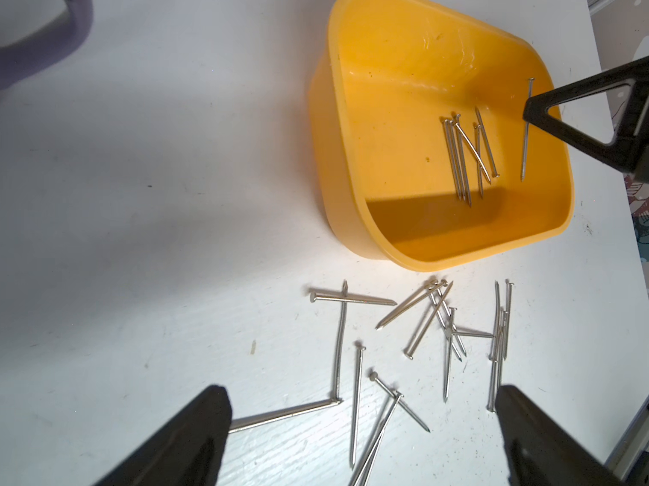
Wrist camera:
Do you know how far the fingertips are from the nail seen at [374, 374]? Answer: 120 mm in a straight line.
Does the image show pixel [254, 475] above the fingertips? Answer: No.
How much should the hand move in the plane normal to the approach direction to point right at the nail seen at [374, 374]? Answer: Go 6 mm right and 90 mm down.
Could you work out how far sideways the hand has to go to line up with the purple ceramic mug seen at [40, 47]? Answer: It's 118 mm left.
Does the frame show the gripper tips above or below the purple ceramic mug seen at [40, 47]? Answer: In the frame, the gripper tips are below the purple ceramic mug seen at [40, 47].
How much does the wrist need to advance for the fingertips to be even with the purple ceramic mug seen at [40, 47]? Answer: Something like 60 mm.
